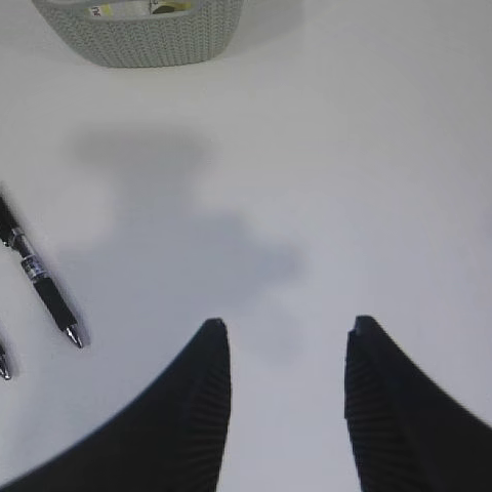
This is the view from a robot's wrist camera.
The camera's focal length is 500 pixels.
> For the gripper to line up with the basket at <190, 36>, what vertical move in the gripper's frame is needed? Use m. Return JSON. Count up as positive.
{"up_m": 0.048}
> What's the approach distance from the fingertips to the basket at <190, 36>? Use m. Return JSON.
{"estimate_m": 0.286}
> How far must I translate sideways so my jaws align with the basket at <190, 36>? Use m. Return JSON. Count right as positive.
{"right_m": -0.063}
